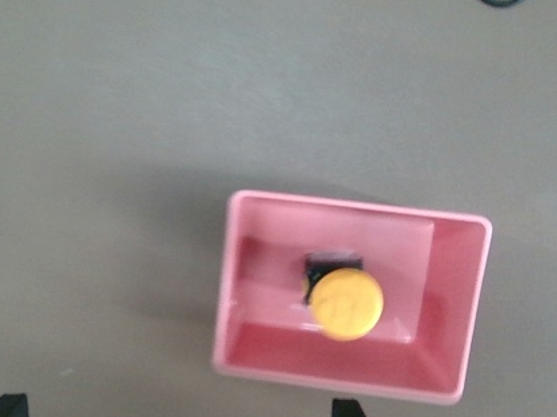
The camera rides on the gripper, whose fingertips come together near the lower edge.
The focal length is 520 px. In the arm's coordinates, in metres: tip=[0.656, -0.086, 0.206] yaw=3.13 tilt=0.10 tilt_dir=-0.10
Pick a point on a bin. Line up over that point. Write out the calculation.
Bin: pixel (249, 303)
Where the gripper would land: (221, 301)
Offset right in the picture ≈ 0.014 m
Offset up in the picture ≈ -0.019 m
Picture right, in the arm's axes = (cos(yaw), sin(yaw)) = (cos(3.13), sin(3.13)) = (-1.000, 0.012)
Picture up, in the arm's axes = (-sin(yaw), cos(yaw)) = (-0.012, -1.000)
Move = offset right · picture right + offset up · picture up = 0.014 · (-1.000, 0.012) + (-0.019) · (-0.012, -1.000) = (-0.014, 0.019) m
Goal = tip + move = (0.656, -0.086) + (-0.014, 0.019) = (0.642, -0.067) m
Length of the move = √((-0.014)² + 0.019²) = 0.024 m
Lined up already (within 0.02 m)? 0.024 ≥ 0.02, so no
